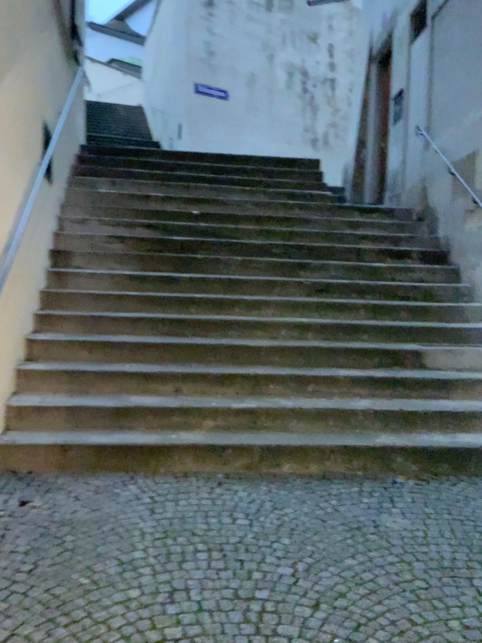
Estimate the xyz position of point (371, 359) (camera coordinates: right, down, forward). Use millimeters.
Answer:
(945, 274, 4613)

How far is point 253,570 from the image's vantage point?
2538 millimetres

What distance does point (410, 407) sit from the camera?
4167 mm

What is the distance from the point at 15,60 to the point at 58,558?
2.49 metres

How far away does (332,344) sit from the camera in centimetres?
475

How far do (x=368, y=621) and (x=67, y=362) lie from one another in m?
2.73

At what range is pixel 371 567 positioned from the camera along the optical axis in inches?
102

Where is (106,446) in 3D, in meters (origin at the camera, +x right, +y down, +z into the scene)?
(-0.79, 0.74, 3.77)

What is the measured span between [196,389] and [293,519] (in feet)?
4.41

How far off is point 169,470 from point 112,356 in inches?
43.0

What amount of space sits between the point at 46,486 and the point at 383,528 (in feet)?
5.59

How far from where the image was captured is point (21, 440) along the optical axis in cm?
361

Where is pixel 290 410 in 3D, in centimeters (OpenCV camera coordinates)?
(32, 57, 410)

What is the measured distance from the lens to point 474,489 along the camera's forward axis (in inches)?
139

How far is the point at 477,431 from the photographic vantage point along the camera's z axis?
404 cm

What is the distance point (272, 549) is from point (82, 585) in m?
0.82

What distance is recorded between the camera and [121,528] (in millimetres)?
2849

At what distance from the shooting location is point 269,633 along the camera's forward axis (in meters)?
2.10
